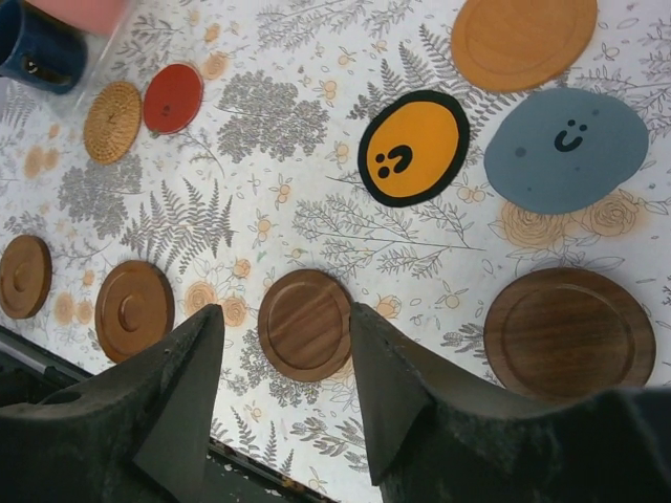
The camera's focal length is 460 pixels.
Can I get the width of the orange black-rimmed coaster seen at 415,140? Answer: 8.7cm
Can you tell how far the grey-blue coaster seen at 566,151 is from the camera? Answer: 29.0cm
Say which is more distant from the camera: the red coaster seen at 174,93 or the dark wooden coaster seen at 569,335. Answer: the red coaster
